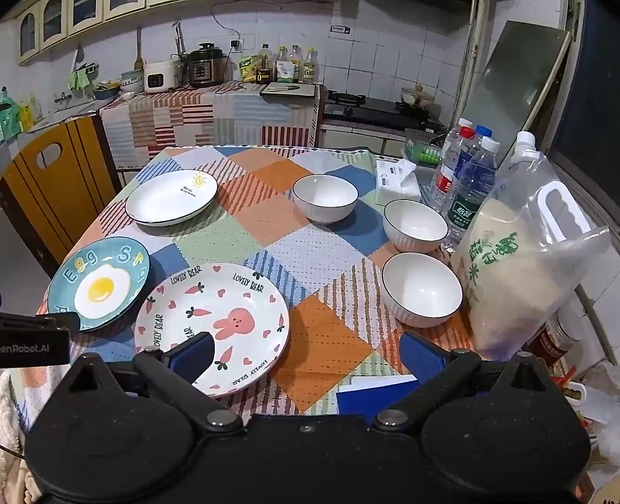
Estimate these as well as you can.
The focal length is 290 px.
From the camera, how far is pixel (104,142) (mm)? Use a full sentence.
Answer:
The camera is separated from pixel (104,142) by 648 mm.
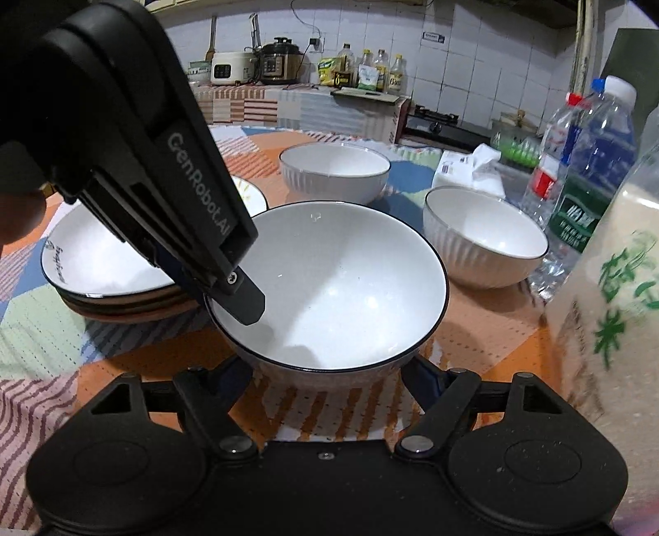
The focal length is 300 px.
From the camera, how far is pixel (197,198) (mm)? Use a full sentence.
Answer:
The camera is separated from pixel (197,198) by 76 mm.
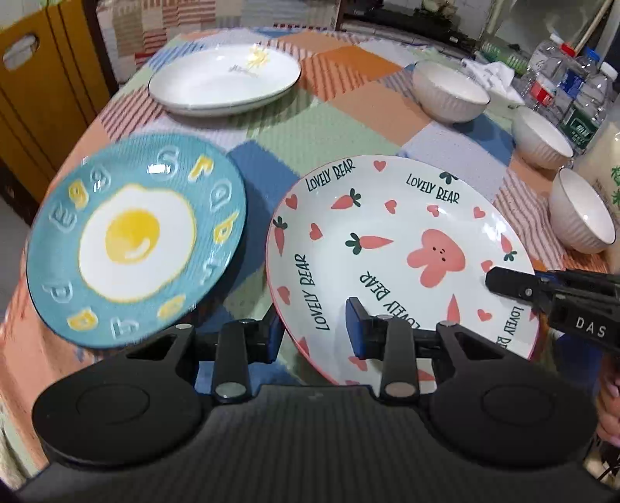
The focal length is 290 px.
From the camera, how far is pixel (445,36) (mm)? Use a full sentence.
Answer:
The camera is separated from pixel (445,36) by 1111 mm.
